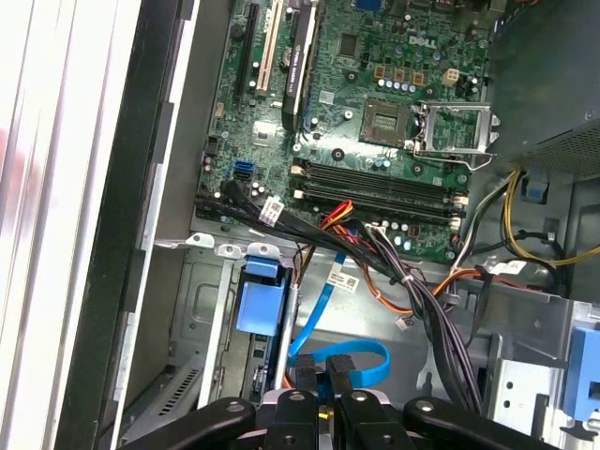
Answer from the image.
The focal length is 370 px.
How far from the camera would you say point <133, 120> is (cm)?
18.2 centimetres.

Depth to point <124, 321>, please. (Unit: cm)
18.4 centimetres.

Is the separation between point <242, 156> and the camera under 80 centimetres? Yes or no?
Yes.

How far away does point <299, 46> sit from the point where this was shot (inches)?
10.8 inches.

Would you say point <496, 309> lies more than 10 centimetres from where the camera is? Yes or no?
Yes.

